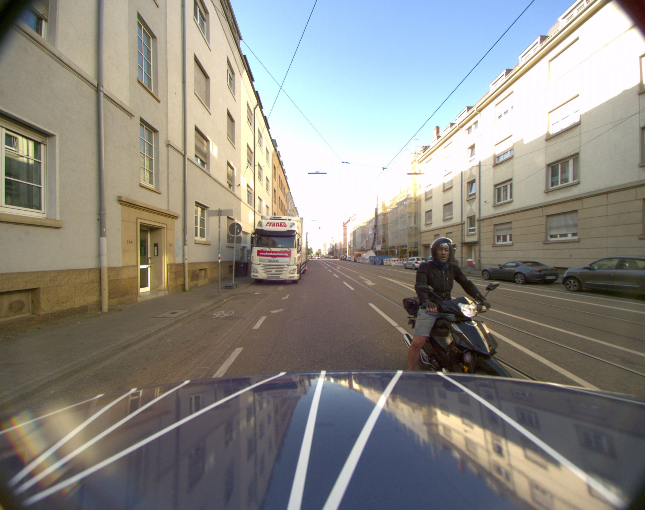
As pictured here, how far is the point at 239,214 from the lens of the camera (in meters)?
15.9

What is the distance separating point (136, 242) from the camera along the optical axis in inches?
264

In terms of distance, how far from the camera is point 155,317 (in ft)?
19.0

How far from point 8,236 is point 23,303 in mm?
1261

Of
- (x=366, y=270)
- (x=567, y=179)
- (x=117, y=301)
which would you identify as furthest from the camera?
(x=366, y=270)

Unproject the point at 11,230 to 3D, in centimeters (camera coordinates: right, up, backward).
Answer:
(-538, 46, -390)

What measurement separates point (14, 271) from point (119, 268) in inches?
84.8

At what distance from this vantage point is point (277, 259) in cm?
1146

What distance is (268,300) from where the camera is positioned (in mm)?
8622

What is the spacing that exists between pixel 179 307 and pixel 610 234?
19.3 metres

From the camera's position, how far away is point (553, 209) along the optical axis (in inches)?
550

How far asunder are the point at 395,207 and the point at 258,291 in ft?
101

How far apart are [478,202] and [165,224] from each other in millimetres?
23383

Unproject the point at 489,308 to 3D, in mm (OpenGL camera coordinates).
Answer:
(1616, -492, -2203)

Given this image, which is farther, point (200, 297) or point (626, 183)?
point (626, 183)

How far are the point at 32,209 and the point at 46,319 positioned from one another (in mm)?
2245

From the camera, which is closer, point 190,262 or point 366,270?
point 190,262

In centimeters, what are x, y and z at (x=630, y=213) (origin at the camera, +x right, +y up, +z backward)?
(1429, 204, -1055)

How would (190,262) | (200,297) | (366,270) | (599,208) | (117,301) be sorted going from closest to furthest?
(117,301)
(200,297)
(190,262)
(599,208)
(366,270)

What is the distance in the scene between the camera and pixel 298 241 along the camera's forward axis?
1252 centimetres

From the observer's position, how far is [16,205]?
14.6 ft

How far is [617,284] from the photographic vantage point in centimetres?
820

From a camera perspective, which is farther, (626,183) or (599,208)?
(599,208)
